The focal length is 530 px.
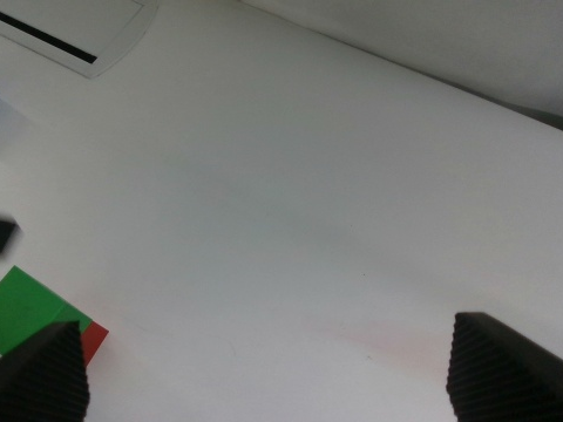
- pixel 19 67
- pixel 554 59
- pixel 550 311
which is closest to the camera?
pixel 550 311

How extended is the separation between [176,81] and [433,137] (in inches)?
10.21

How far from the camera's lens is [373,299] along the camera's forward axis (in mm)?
444

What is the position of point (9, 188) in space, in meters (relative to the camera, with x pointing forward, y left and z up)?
(0.492, 0.256, 0.022)

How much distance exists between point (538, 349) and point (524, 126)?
1.520 ft

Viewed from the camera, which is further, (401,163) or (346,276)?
(401,163)

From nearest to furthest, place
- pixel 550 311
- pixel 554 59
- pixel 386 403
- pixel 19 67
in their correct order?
pixel 386 403 < pixel 550 311 < pixel 554 59 < pixel 19 67

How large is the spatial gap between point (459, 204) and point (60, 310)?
13.39 inches

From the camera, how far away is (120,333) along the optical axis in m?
0.433

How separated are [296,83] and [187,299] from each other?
24.3cm

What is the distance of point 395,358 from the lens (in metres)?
0.424

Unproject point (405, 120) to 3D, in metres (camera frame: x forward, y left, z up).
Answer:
(0.517, -0.119, 0.087)

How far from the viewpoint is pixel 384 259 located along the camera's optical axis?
458 mm

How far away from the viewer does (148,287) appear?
44.9 centimetres

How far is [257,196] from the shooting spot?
0.484 m

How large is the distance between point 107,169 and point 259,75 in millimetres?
179

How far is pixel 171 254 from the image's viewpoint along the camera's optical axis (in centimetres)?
46.1

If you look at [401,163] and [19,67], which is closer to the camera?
[401,163]

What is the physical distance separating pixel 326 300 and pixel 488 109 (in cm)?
24.7

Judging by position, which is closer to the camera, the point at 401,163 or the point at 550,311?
the point at 550,311

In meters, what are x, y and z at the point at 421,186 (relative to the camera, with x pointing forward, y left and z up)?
(0.487, -0.126, 0.022)

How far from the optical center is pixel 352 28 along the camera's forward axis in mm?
551

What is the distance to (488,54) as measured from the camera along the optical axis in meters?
0.503
